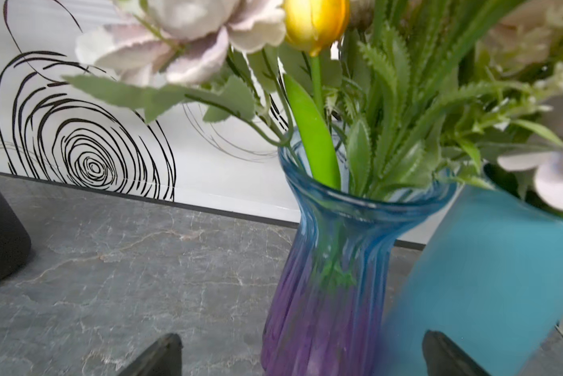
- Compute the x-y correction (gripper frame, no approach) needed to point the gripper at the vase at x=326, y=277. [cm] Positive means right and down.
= (1.5, 4.3)
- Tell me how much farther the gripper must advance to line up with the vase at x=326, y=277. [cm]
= 7.7
